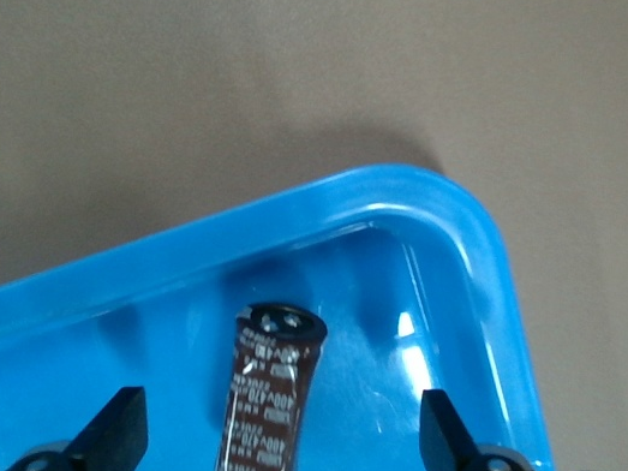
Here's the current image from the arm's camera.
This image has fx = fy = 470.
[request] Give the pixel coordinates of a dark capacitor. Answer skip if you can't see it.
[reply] (265, 409)
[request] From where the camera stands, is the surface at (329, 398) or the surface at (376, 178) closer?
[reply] the surface at (376, 178)
